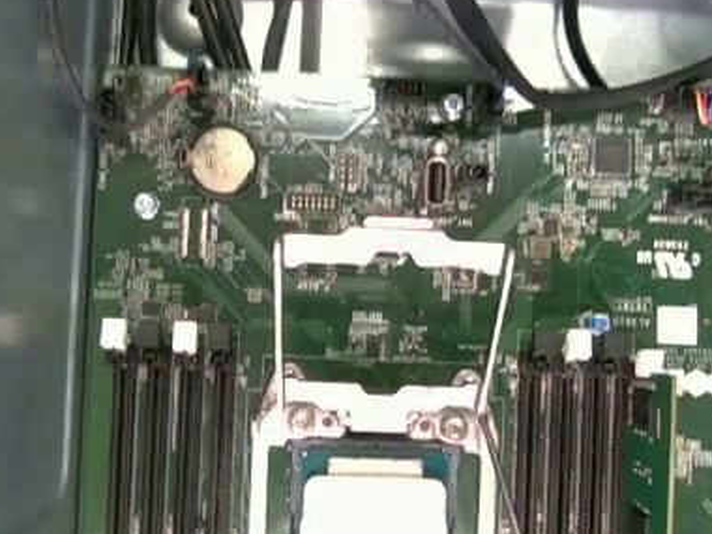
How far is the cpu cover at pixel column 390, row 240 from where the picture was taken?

9.0 inches.

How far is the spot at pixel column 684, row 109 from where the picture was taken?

9.5 inches.

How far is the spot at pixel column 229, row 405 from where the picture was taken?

8.8 inches.

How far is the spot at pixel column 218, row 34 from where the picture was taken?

9.7 inches.

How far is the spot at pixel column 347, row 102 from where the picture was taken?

9.3 inches.

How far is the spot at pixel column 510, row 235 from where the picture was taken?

9.3 inches.

